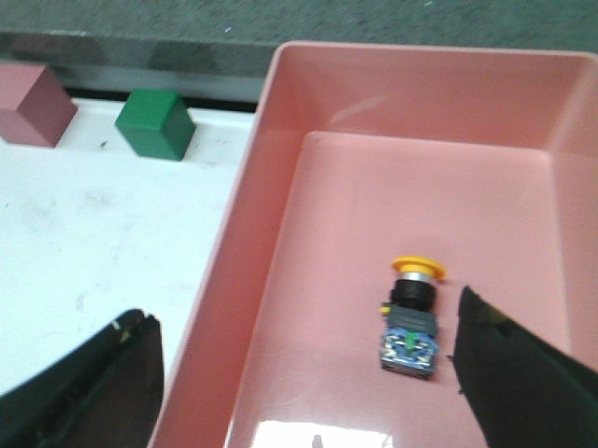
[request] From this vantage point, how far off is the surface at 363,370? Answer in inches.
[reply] The depth is 12.8 in.
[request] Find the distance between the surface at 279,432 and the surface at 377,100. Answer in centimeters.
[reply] approx 26.5 cm
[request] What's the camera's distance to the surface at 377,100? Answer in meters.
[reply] 0.386 m.
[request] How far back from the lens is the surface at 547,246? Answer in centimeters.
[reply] I'd estimate 35.6 cm.
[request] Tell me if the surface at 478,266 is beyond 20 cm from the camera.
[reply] Yep
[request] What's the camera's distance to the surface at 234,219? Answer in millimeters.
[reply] I'd estimate 292 mm.
